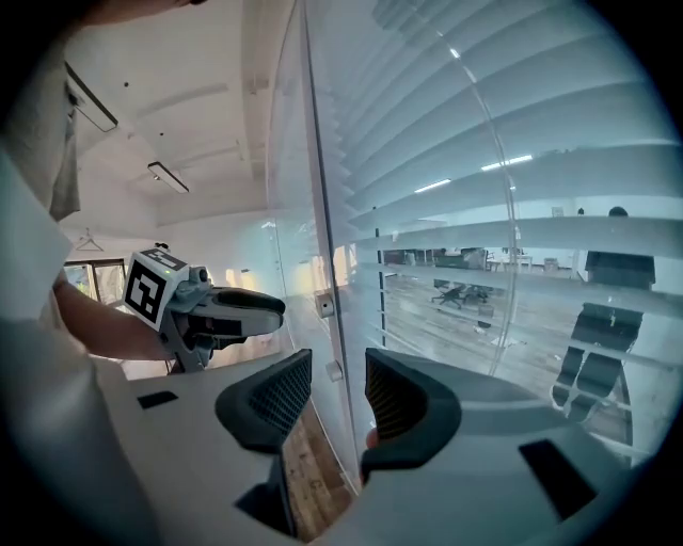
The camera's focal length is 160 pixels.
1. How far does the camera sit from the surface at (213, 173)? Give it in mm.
Depth: 2855 millimeters.
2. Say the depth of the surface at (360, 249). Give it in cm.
Looks like 17.5 centimeters.
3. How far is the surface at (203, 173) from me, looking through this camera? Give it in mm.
It's 2700 millimeters away.
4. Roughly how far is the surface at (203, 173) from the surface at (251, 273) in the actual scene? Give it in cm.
Just about 272.4 centimeters.
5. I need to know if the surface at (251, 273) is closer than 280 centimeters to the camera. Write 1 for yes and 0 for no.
0
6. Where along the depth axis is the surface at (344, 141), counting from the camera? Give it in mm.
It's roughly 160 millimeters from the lens.
